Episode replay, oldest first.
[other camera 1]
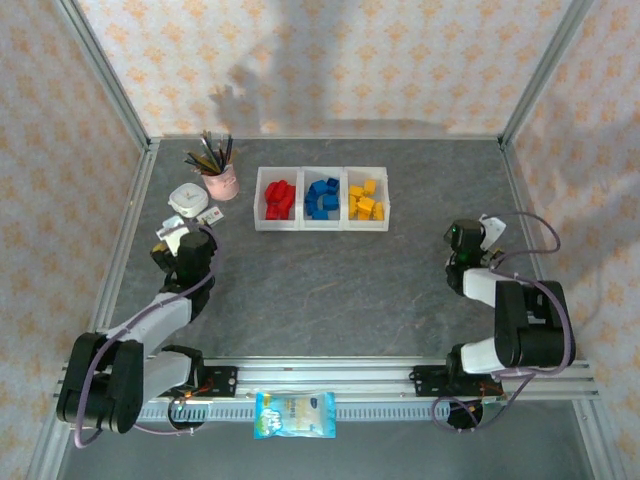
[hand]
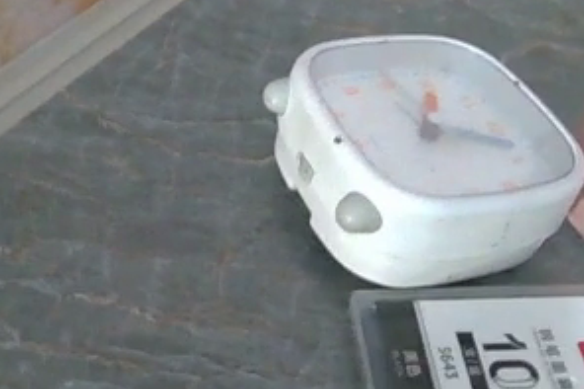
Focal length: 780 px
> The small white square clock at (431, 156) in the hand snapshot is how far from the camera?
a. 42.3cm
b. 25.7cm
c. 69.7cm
b.
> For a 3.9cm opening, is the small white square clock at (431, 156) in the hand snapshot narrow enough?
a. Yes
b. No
b.
